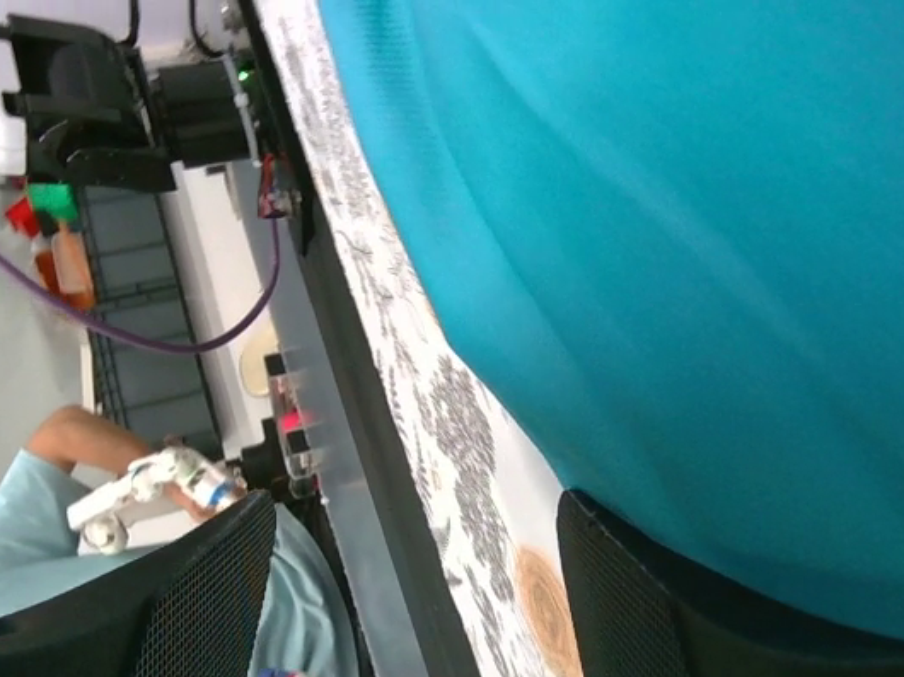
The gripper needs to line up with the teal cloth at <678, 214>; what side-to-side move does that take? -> 0.038 metres to the right
